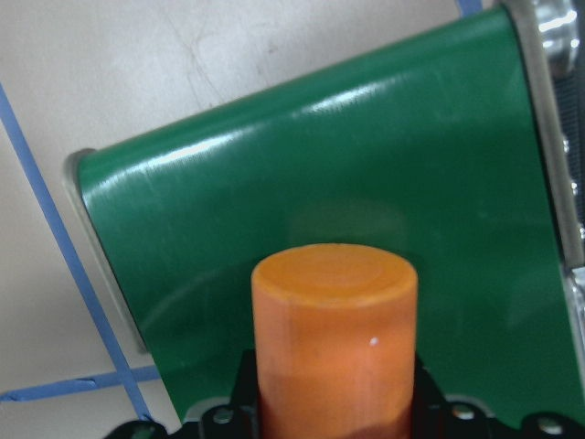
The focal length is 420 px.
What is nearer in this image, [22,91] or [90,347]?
[22,91]

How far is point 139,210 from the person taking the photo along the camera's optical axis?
0.15 meters

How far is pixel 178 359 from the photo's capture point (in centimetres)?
16.3

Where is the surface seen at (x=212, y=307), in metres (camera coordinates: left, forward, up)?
(0.030, 0.155, -0.032)

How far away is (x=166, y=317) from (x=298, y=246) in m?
0.06

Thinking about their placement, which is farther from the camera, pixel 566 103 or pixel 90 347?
pixel 90 347

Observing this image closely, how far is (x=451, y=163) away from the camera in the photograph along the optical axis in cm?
12.7

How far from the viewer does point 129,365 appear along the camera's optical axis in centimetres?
26.6

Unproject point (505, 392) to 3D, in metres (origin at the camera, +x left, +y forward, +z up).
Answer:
(-0.072, 0.145, -0.059)

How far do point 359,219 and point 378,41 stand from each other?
9.5cm

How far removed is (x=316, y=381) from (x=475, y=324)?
6.4cm

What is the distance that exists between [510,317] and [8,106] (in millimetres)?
262

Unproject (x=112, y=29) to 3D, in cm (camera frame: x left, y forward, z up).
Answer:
(8.9, 20.8, 9.4)

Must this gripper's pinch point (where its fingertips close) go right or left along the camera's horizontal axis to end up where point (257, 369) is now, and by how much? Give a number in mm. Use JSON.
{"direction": "left", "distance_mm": 23}

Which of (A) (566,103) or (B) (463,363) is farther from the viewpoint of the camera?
(B) (463,363)

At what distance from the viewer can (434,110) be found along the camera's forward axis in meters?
0.12

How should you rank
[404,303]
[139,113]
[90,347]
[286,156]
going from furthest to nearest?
1. [90,347]
2. [139,113]
3. [286,156]
4. [404,303]

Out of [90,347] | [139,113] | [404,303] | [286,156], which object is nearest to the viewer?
[404,303]

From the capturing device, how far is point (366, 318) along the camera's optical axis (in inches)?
4.07

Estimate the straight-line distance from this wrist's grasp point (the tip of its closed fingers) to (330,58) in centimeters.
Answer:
13.5

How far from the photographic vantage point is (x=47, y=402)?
289mm

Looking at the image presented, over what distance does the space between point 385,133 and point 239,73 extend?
10.2cm

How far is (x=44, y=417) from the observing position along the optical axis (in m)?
0.29

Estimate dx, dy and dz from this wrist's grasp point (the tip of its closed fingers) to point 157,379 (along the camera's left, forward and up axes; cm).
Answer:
(9.8, 10.5, -4.1)

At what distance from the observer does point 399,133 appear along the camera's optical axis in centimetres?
12.8

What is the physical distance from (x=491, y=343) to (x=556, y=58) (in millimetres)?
89

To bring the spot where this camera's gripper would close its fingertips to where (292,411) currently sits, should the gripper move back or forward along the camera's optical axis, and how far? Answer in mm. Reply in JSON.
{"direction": "back", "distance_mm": 51}
